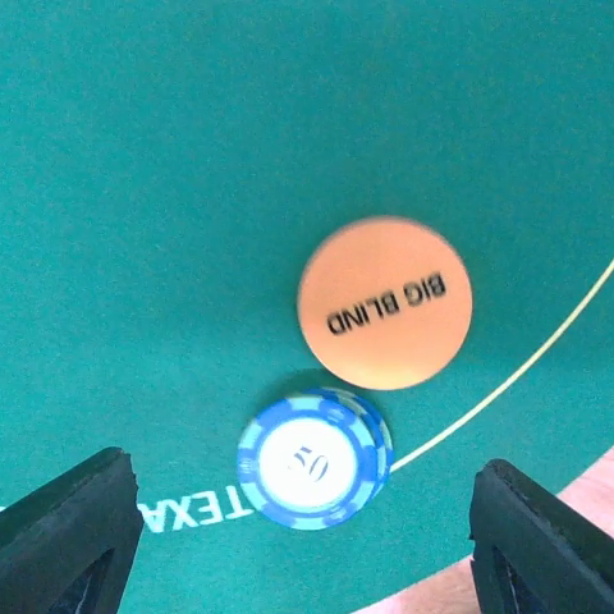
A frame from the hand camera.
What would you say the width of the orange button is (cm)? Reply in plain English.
About 4.9 cm, judging by the image.

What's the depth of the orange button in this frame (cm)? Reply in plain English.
14.3 cm, roughly.

